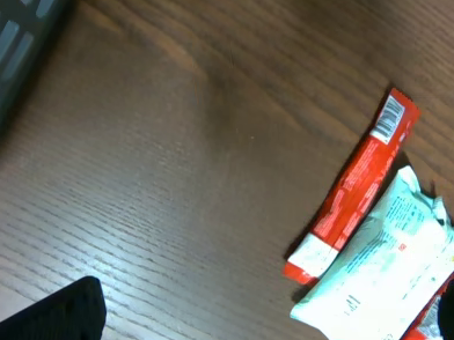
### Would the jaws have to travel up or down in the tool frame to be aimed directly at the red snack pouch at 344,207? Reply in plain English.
For pointing at the red snack pouch at 344,207, the required vertical shift in the gripper's frame is down.

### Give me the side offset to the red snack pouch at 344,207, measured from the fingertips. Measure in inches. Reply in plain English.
The left-right offset of the red snack pouch at 344,207 with respect to the end effector is 2.1 in to the right.

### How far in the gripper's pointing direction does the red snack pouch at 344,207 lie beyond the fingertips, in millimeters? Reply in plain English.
The gripper's remaining advance to be level with the red snack pouch at 344,207 is 157 mm.

